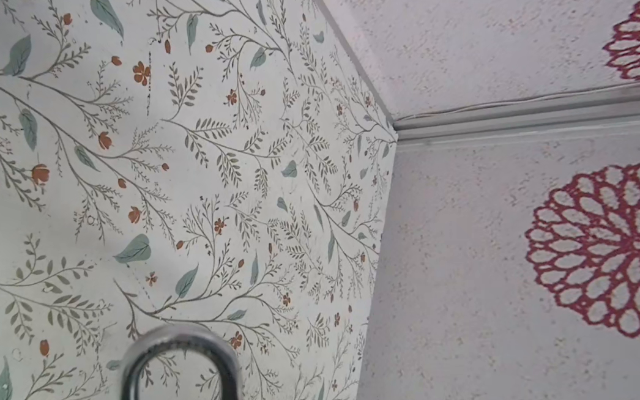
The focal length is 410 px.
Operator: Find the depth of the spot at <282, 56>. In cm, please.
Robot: 46.1cm.
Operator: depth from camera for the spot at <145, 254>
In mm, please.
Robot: 288mm.
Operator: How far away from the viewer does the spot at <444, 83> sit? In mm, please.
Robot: 723mm.
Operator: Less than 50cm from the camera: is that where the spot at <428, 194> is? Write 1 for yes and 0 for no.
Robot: 0
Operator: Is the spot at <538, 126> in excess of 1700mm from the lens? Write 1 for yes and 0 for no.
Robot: 0
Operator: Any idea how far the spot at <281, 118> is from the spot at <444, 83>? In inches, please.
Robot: 13.9in.
